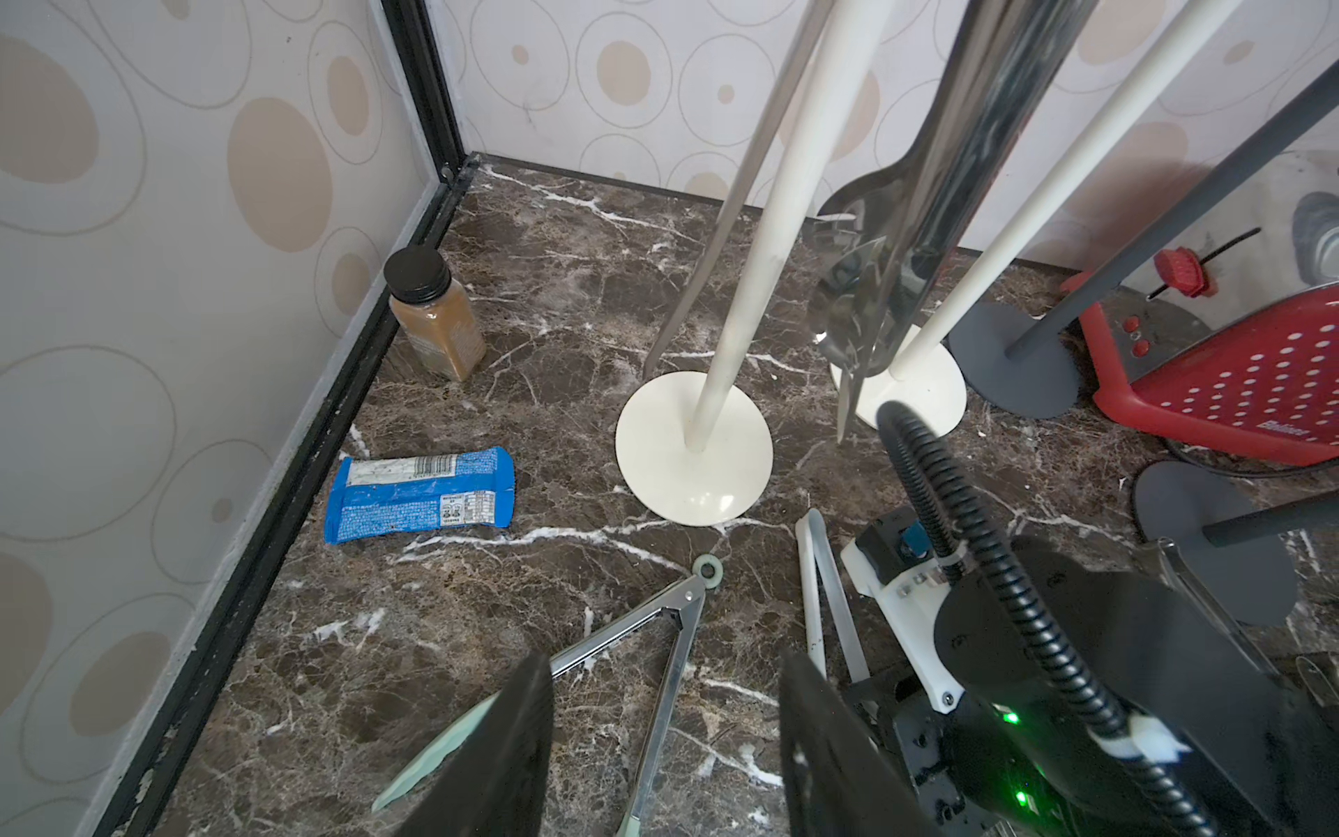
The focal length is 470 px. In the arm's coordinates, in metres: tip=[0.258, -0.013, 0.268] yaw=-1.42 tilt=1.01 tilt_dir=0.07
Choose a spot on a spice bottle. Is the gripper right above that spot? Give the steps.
Spice bottle: at (429, 303)
Where the gripper would land: (619, 705)
Offset right in the picture ≈ -0.151 m
Offset up in the picture ≈ 0.236 m
Picture right, in the arm's axes = (cos(yaw), sin(yaw)) = (cos(-1.42), sin(-1.42)) = (0.150, -0.989)
Picture up, in the arm's axes = (-sin(yaw), cos(yaw)) = (0.989, 0.150)
Move = offset right × picture right + offset up × picture up = -0.151 × (0.150, -0.989) + 0.236 × (0.989, 0.150) = (0.211, 0.185) m
Target = tip + move = (0.258, -0.013) + (0.211, 0.185) = (0.469, 0.172) m
Distance to move = √(0.211² + 0.185²) = 0.281 m
Lined up (within 0.02 m)? 0.281 ≥ 0.02, so no
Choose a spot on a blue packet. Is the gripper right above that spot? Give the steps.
Blue packet: at (453, 489)
Where the gripper would land: (619, 705)
Offset right in the picture ≈ -0.133 m
Offset up in the picture ≈ 0.135 m
Picture right, in the arm's axes = (cos(yaw), sin(yaw)) = (cos(-1.42), sin(-1.42)) = (0.150, -0.989)
Picture up, in the arm's axes = (-sin(yaw), cos(yaw)) = (0.989, 0.150)
Move = offset right × picture right + offset up × picture up = -0.133 × (0.150, -0.989) + 0.135 × (0.989, 0.150) = (0.114, 0.152) m
Target = tip + move = (0.258, -0.013) + (0.114, 0.152) = (0.372, 0.139) m
Distance to move = √(0.114² + 0.152²) = 0.190 m
Lined up (within 0.02 m)? 0.190 ≥ 0.02, so no
